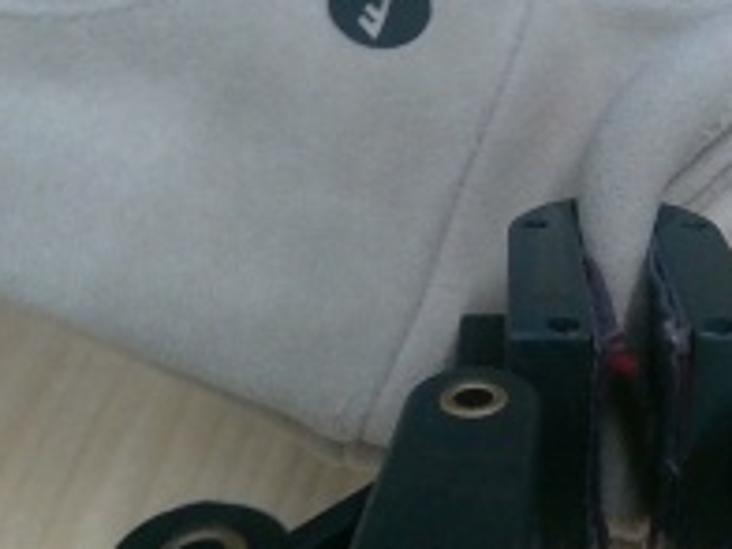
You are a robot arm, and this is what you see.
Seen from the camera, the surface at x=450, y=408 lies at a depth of 7.1 cm.
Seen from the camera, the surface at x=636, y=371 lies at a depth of 8.6 cm.
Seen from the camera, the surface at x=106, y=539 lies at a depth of 19.8 cm.
